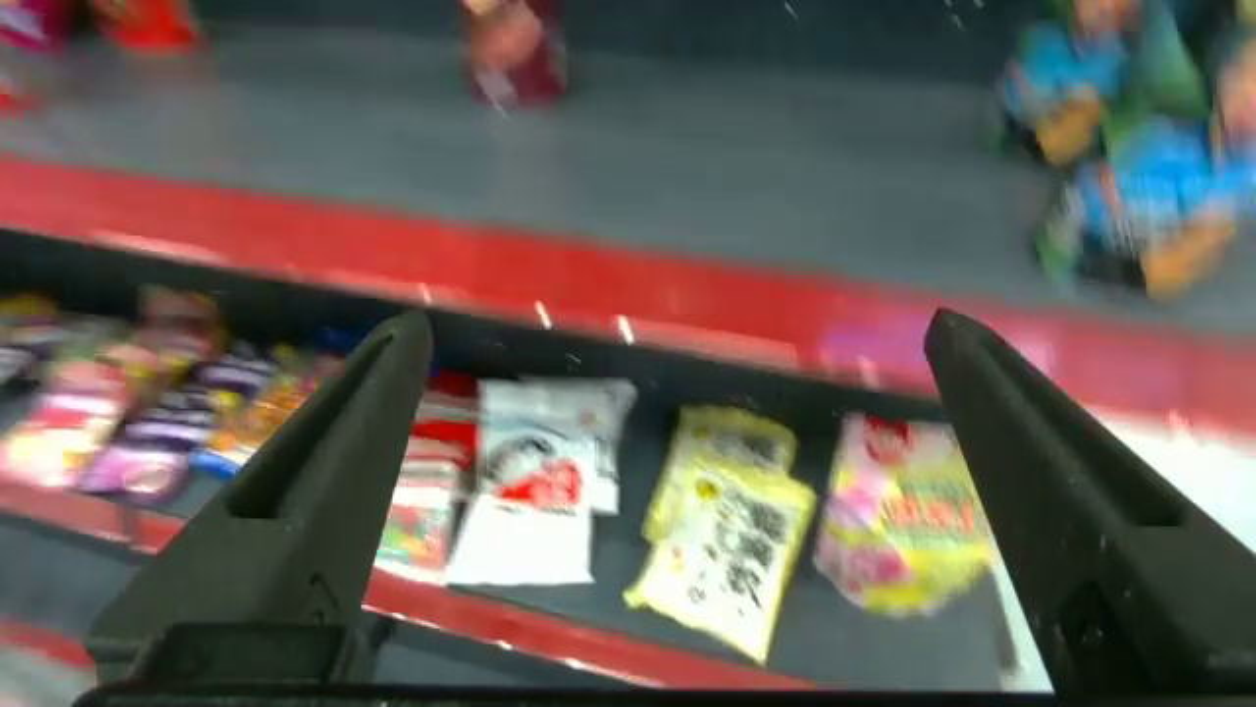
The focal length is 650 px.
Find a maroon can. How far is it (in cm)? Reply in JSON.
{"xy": [517, 50], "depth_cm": 39.4}
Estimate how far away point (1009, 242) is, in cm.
29.8
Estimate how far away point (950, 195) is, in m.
0.335
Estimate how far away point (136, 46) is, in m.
0.514
